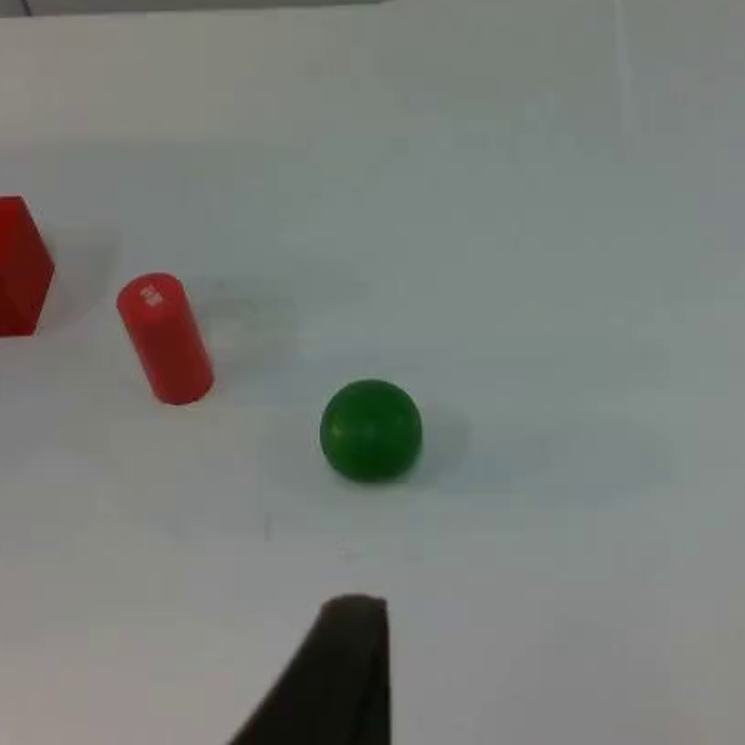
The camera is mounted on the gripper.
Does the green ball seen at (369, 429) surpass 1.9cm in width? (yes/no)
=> yes
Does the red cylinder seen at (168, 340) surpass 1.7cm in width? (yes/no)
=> yes
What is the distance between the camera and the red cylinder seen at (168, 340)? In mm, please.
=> 480mm
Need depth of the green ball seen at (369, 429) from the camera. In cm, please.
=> 45.6cm
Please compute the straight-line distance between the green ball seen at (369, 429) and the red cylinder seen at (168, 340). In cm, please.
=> 9.9cm
